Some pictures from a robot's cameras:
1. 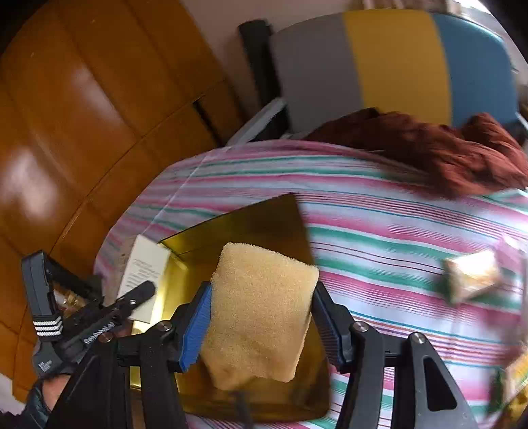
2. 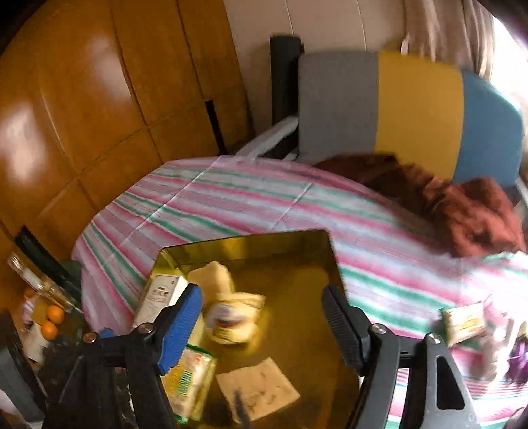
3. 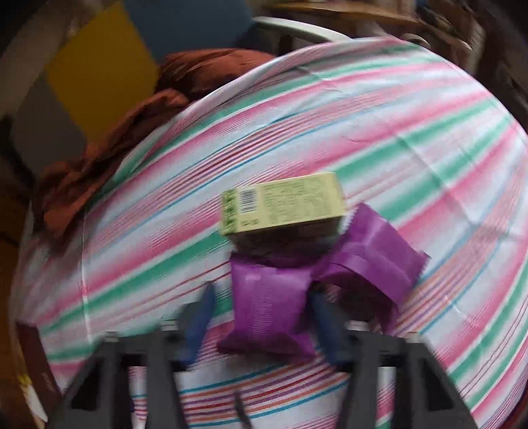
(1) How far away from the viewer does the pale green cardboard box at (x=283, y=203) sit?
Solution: 11.5 cm
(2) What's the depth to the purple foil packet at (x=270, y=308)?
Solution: 9.5 cm
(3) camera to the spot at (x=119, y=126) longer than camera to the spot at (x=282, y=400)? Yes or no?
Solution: yes
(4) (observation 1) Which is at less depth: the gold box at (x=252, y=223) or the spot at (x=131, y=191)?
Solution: the gold box at (x=252, y=223)
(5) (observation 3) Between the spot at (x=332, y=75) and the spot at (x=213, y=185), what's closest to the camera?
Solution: the spot at (x=213, y=185)
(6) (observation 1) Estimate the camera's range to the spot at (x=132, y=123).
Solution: 77.6 cm
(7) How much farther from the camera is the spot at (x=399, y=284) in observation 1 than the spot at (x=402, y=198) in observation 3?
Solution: 6.5 cm
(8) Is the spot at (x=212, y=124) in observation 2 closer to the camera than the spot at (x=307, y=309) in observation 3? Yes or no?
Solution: no
